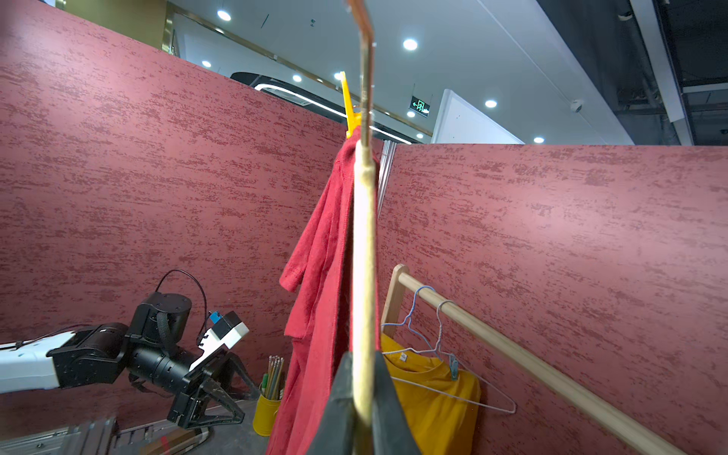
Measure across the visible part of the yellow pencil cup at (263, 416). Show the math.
Physical span ≈ 10.8 cm
Opposite edges: (258, 434), (269, 400)
Span in pixels = √((269 − 258)² + (434 − 400)²) = 36 px
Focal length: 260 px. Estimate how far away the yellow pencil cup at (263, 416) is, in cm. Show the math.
Depth = focal length × physical span ÷ span in pixels = 260 × 10.8 ÷ 36 = 78.0 cm
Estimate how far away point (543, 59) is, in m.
2.261
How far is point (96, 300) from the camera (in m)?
0.637
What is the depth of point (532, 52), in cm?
222.0
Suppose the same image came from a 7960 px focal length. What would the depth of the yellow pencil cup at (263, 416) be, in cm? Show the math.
Depth = focal length × physical span ÷ span in pixels = 7960 × 10.8 ÷ 36 = 2388.0 cm
